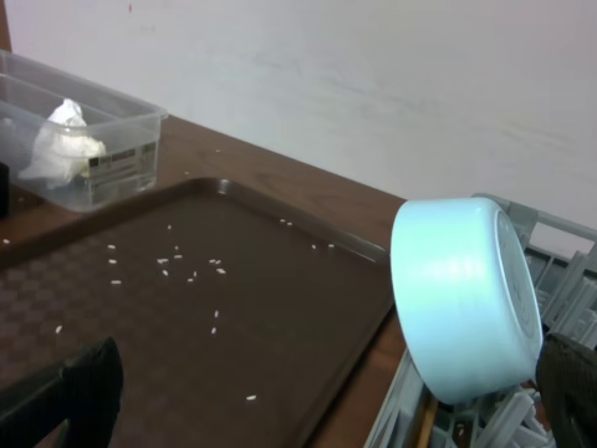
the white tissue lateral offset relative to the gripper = 258 mm to the left.
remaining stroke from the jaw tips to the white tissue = 301 mm.
